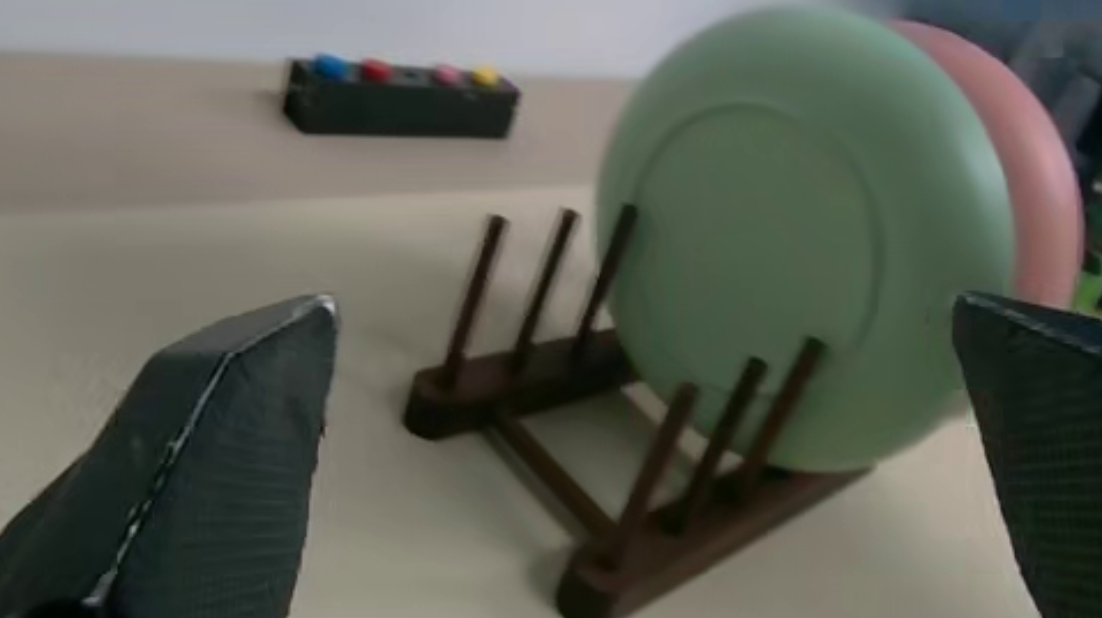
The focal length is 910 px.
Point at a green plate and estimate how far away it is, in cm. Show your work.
Position in the image: (814, 183)
Endpoints: (704, 428), (896, 36)
Span in pixels = sqrt((896 - 704)**2 + (428 - 36)**2) = 436 px
Physical span ~ 15.9 cm
Depth = focal length * physical span / span in pixels = 910 * 15.9 / 436 = 33.2 cm
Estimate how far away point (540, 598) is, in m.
0.314
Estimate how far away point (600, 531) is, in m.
0.318
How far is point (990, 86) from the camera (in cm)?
33.3
